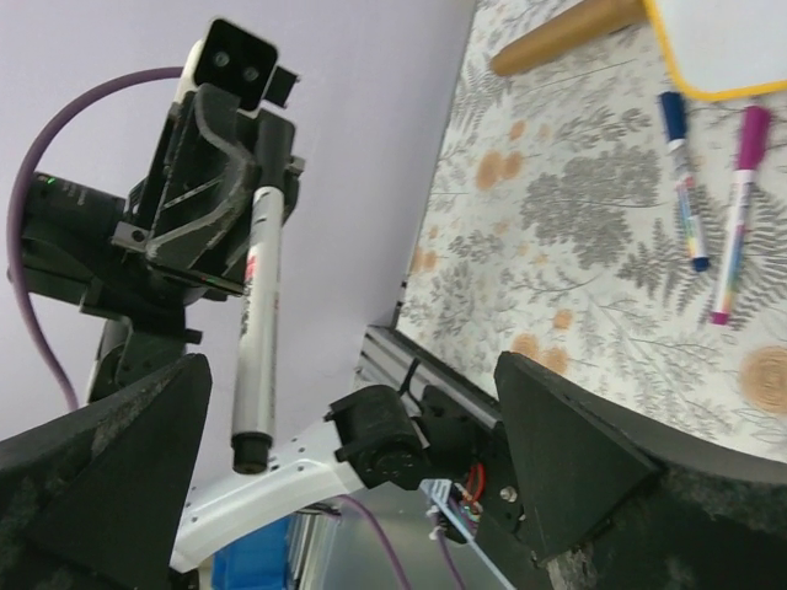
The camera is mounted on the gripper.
**Suppose you trimmed away the left half of the picture. Would most of the whiteboard at pixel (743,46) remain?**
Yes.

**Moving sideways at a steady speed, the whiteboard at pixel (743,46) would exit the picture quickest by heading which way, left or right?**
Right.

